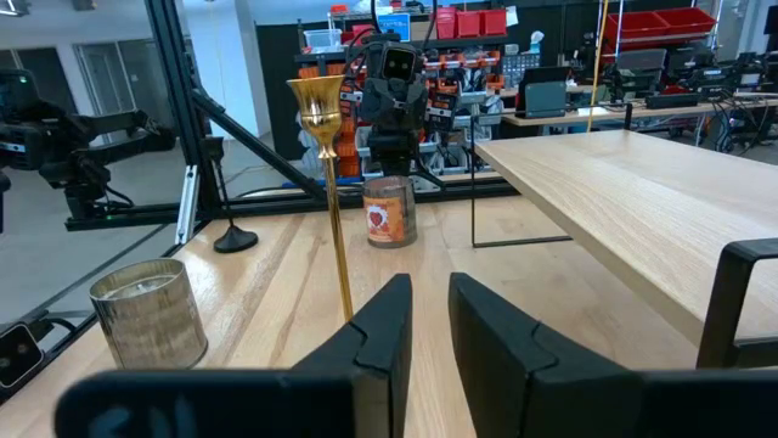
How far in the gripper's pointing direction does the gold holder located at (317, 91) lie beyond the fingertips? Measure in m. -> roughly 0.131 m
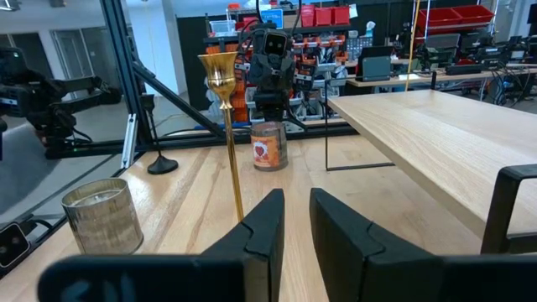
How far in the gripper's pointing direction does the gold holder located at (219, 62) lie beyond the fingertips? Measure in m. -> roughly 0.131 m
